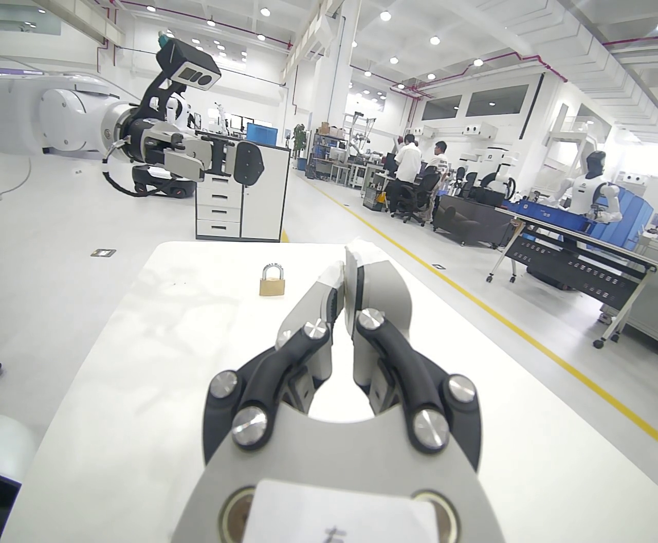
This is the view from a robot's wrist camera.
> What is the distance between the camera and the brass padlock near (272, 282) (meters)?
Roughly 0.446 meters.
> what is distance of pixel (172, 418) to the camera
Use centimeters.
That's 22.3 centimeters.
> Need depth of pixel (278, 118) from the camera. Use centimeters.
Approximately 583.3 centimeters.
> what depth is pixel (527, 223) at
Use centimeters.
I'd say 256.1 centimeters.
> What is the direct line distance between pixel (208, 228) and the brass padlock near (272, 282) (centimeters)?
189.5 centimeters
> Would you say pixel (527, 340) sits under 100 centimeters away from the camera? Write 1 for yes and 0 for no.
0
